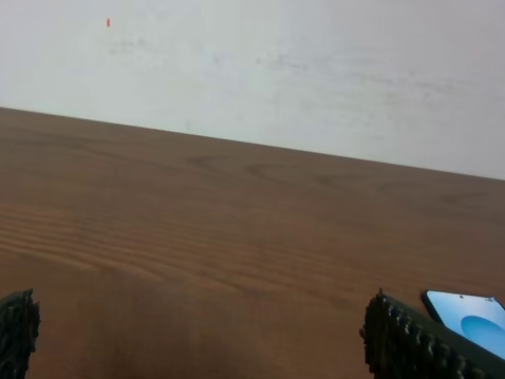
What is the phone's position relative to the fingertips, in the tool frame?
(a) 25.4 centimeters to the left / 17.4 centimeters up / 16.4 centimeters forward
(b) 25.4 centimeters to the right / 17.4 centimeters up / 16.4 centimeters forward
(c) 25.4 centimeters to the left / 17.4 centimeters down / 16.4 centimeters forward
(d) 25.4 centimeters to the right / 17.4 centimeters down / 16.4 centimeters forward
d

